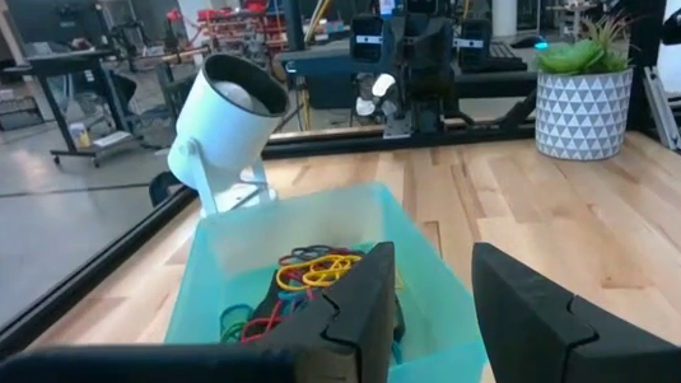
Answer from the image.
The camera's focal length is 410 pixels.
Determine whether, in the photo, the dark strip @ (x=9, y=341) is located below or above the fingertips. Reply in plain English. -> In the photo, the dark strip @ (x=9, y=341) is below the fingertips.
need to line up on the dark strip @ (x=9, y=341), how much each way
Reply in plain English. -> Move the gripper 33.1 centimeters to the left and 17.9 centimeters down.
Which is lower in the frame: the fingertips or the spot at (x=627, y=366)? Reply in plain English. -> In the frame, the spot at (x=627, y=366) appears lower than the fingertips.
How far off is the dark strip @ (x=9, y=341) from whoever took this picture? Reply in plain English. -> Around 33.8 centimeters.
